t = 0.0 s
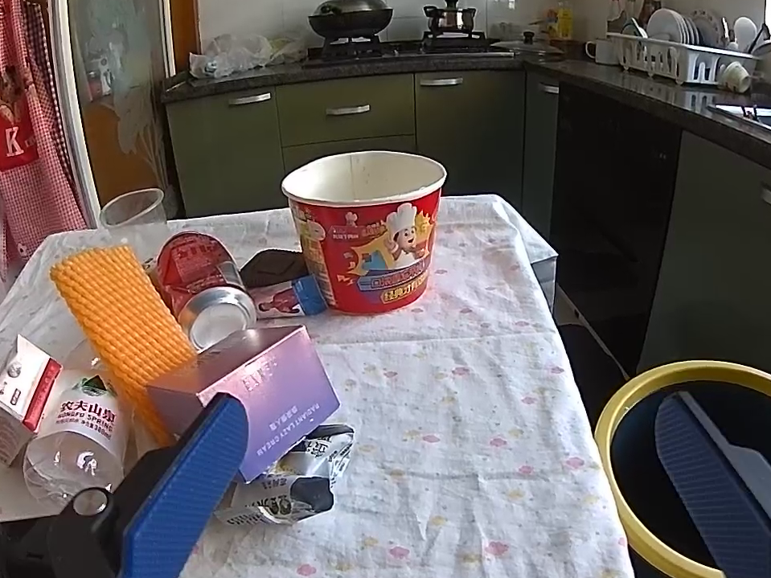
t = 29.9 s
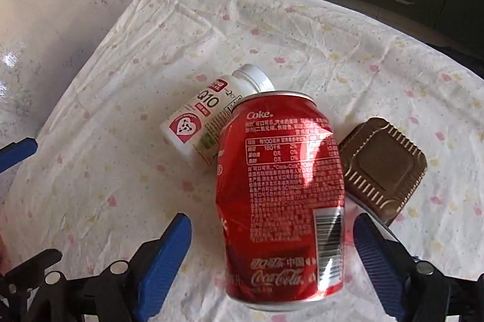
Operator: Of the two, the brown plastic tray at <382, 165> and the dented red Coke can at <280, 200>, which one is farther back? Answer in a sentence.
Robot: The brown plastic tray is more distant.
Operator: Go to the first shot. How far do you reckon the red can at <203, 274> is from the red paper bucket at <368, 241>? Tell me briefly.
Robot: Just about 0.132 m.
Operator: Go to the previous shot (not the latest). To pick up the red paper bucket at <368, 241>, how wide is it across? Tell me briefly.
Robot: Approximately 0.110 m.
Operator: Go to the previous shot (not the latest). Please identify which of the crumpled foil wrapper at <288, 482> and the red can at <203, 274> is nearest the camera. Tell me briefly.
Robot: The crumpled foil wrapper, it seems.
